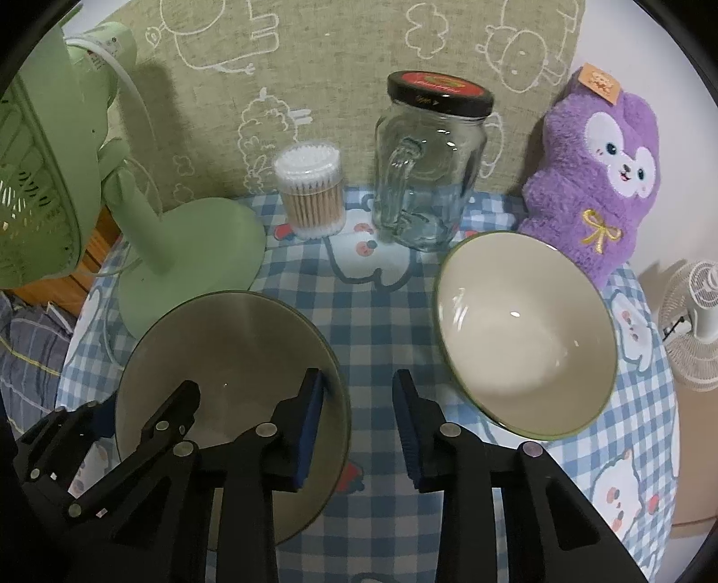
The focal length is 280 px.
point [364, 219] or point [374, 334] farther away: point [364, 219]
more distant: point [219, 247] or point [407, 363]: point [219, 247]
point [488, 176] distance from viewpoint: 255 millimeters
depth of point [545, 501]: 43 millimeters
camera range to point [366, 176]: 268 millimeters
